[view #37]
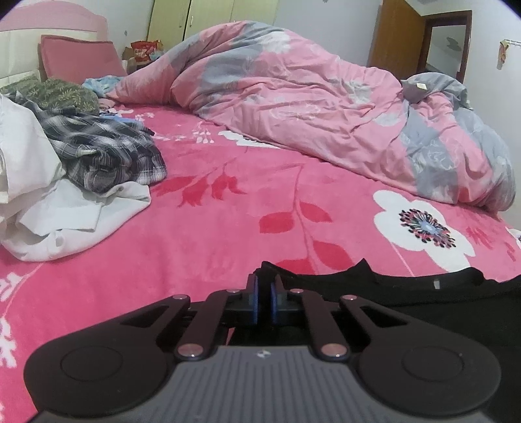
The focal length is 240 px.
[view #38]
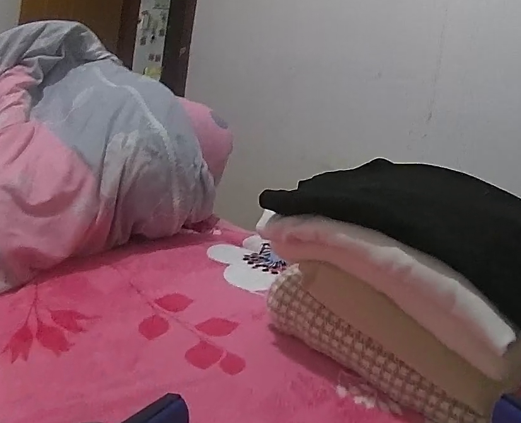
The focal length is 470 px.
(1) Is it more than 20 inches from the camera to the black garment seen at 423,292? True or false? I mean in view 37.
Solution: false
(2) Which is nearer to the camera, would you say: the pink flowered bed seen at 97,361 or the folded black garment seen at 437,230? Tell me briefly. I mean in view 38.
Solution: The folded black garment is nearer.
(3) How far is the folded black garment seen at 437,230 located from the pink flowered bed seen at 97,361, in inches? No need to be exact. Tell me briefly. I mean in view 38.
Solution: ~14 inches
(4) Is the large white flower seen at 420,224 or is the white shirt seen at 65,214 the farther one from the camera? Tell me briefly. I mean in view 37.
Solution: The large white flower.
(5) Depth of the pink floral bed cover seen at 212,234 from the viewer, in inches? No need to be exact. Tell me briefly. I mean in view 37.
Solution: Estimated at 10 inches.
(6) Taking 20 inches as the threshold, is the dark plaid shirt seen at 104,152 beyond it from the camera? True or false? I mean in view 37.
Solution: false
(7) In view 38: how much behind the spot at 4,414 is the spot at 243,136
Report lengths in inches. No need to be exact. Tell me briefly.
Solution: The spot at 243,136 sits 61 inches further back.
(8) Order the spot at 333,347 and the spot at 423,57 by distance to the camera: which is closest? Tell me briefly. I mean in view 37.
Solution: The spot at 333,347, I think.
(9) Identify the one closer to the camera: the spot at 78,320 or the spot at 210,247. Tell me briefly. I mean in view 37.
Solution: The spot at 78,320.
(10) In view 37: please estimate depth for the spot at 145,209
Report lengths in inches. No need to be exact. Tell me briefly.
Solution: It's 11 inches away.
